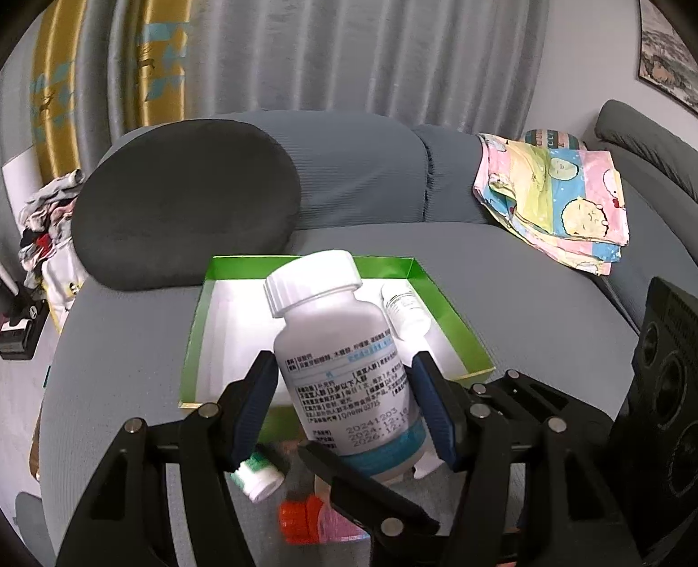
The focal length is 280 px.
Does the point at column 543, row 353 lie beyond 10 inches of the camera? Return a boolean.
True
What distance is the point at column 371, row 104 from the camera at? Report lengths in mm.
869
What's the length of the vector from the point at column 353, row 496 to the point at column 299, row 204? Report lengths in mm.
366
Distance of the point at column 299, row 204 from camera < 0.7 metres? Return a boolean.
True
